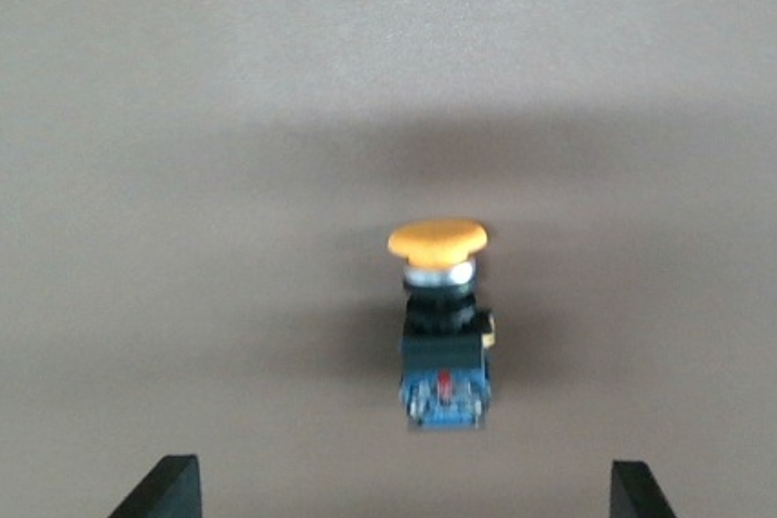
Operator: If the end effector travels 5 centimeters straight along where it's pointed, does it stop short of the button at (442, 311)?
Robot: yep
